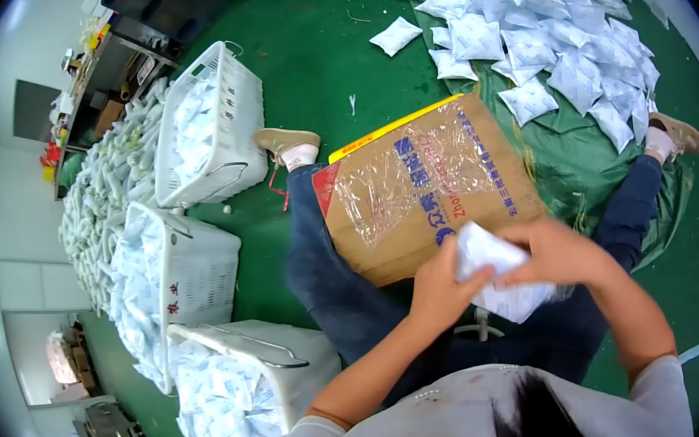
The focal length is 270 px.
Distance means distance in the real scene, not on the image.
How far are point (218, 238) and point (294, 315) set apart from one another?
388 millimetres

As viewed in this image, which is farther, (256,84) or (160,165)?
(256,84)

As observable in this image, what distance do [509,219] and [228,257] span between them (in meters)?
0.915

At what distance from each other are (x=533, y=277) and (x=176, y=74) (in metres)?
2.518

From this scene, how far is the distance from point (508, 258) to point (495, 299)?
0.059 m

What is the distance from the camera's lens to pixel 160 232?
0.682m

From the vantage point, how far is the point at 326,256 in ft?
1.801

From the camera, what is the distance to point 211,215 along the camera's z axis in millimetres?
1111

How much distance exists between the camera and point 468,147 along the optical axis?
478 millimetres

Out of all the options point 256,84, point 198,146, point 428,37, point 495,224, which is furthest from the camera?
point 256,84

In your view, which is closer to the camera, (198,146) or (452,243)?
(452,243)

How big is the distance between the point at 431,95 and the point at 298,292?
66.3cm

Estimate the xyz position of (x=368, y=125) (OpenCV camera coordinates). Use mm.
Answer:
(59, -296, 808)

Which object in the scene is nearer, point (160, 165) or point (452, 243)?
point (452, 243)

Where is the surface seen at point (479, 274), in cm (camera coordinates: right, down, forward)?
(15.1, 6.4, 27.9)

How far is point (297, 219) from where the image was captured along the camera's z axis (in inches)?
26.29

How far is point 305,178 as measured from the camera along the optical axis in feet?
2.425

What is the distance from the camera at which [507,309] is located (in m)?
0.296

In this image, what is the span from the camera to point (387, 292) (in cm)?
50.8

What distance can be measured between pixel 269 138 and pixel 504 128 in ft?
2.375

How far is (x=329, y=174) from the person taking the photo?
0.609 metres

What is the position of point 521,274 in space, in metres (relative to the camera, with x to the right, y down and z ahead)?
(0.194, 0.062, 0.250)

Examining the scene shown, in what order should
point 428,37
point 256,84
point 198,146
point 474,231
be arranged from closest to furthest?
point 474,231, point 428,37, point 198,146, point 256,84
